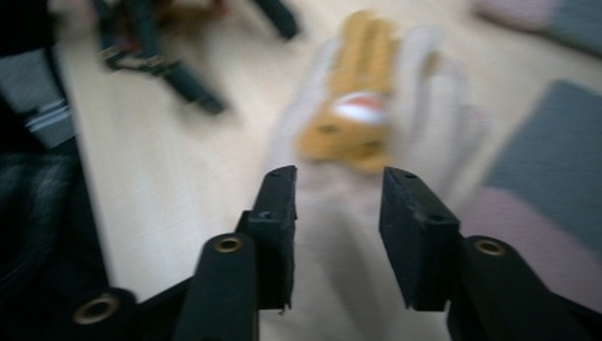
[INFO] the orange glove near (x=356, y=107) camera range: 13.8 cm
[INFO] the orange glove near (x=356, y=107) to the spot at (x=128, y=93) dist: 18.6 cm
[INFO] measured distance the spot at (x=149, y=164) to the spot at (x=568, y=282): 23.1 cm
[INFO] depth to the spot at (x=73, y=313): 5.6 cm
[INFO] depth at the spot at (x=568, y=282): 13.6 cm
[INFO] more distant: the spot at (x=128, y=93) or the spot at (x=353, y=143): the spot at (x=128, y=93)
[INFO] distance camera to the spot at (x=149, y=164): 21.0 cm
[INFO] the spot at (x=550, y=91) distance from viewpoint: 19.2 cm
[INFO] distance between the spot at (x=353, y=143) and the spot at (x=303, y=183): 3.2 cm
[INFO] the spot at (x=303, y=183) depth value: 15.6 cm
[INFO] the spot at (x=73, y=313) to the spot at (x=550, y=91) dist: 24.5 cm
